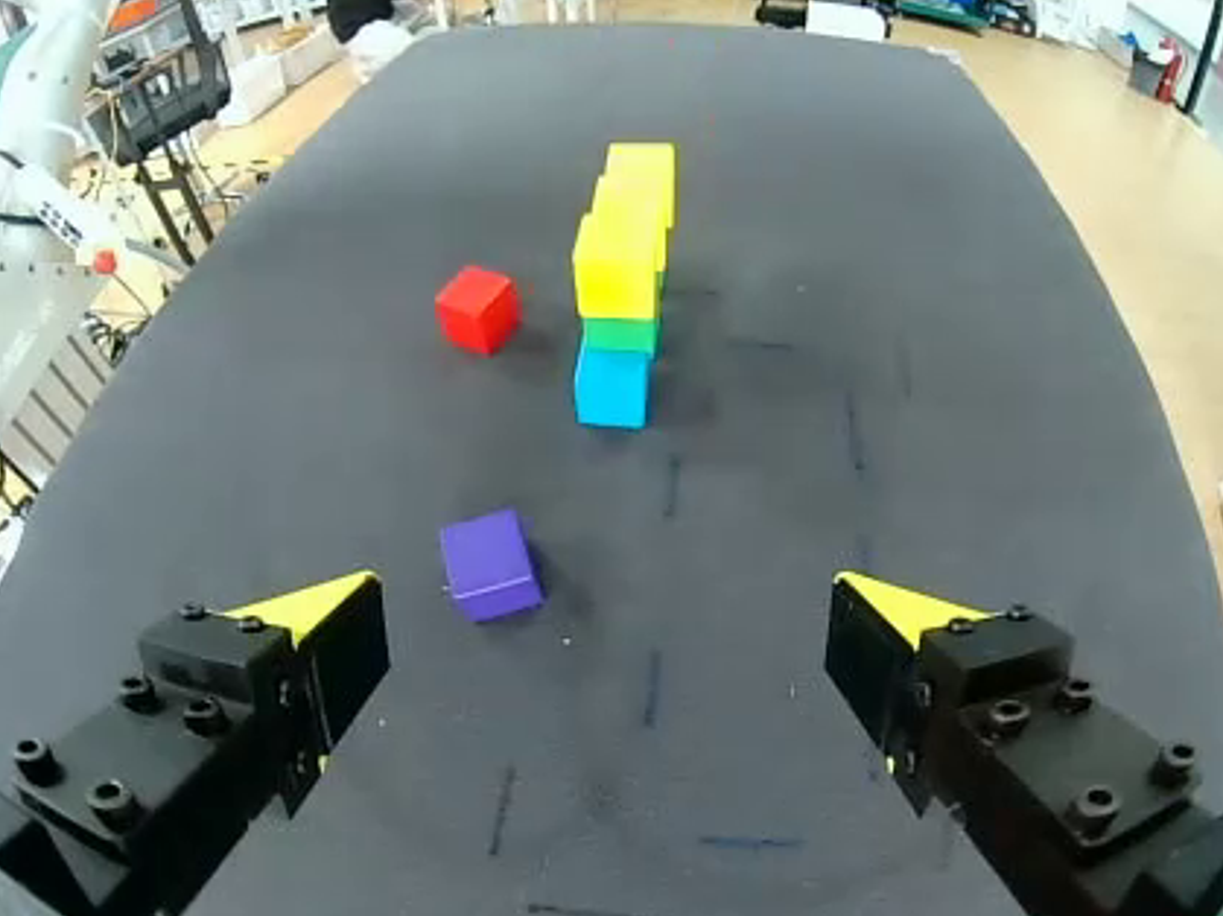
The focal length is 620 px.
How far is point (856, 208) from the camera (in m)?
0.390
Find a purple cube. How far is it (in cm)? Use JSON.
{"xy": [483, 549], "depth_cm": 21.2}
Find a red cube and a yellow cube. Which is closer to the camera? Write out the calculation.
Red cube: pixel (477, 307), depth ≈ 29.8 cm
Yellow cube: pixel (614, 264), depth ≈ 22.7 cm
Comparison: 22.7 < 29.8
Closer: yellow cube
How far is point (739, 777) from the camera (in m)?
0.178
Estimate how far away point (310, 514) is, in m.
0.257
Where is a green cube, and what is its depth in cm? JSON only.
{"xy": [631, 336], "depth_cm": 26.1}
